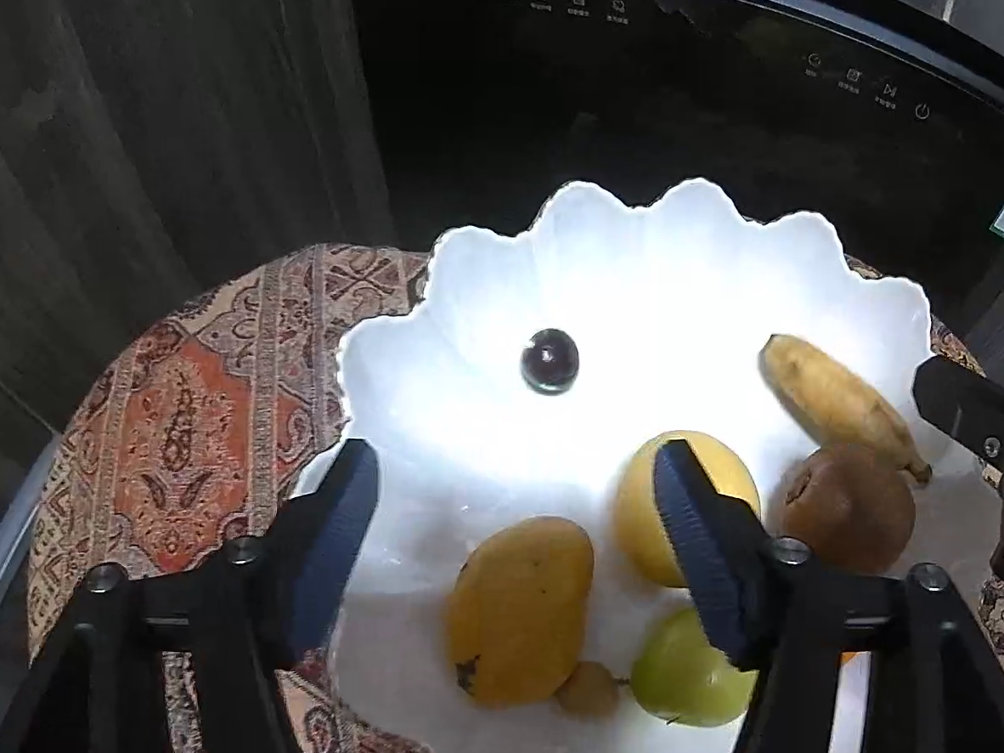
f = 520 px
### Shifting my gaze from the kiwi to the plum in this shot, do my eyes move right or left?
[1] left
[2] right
1

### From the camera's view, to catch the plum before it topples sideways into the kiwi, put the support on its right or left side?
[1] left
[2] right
2

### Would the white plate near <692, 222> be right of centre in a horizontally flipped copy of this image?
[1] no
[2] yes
1

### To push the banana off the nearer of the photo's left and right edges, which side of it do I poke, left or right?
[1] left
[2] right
1

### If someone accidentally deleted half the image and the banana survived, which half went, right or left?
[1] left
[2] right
1

